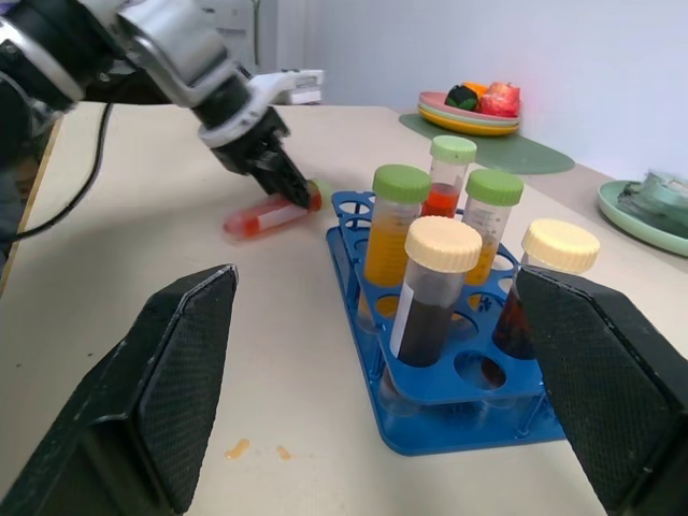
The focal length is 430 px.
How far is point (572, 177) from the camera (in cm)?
65.4
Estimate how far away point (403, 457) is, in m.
0.22
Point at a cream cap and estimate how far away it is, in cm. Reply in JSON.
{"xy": [443, 244], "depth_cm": 18.5}
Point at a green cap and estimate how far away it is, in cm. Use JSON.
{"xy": [492, 187], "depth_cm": 25.7}
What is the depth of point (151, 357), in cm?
6.2
